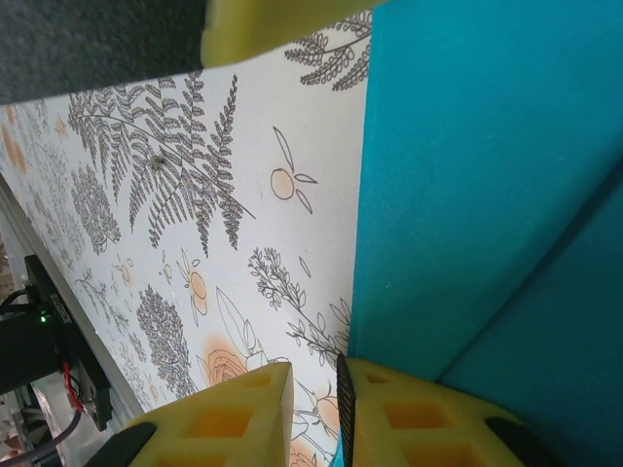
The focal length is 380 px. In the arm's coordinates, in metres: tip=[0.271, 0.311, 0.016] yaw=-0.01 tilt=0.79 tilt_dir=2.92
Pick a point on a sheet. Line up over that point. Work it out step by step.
Sheet: at (189, 199)
Going straight down, the gripper lands at: (336, 366)
Error right in the image ≈ -0.066 m
Error up in the image ≈ 0.035 m
Image right, in the arm's axes = (cos(yaw), sin(yaw)) = (cos(-0.01), sin(-0.01)) = (1.000, -0.010)
Image up, in the arm's axes = (-sin(yaw), cos(yaw)) = (0.010, 1.000)
Move = error right × image right + error up × image up = -0.066 × (1.000, -0.010) + 0.035 × (0.010, 1.000) = (-0.066, 0.036) m
Goal = tip + move = (0.271, 0.311) + (-0.066, 0.036) = (0.205, 0.347) m
Distance to move = √((-0.066)² + 0.036²) = 0.075 m
Already lined up (within 0.02 m)? 0.075 ≥ 0.02, so no
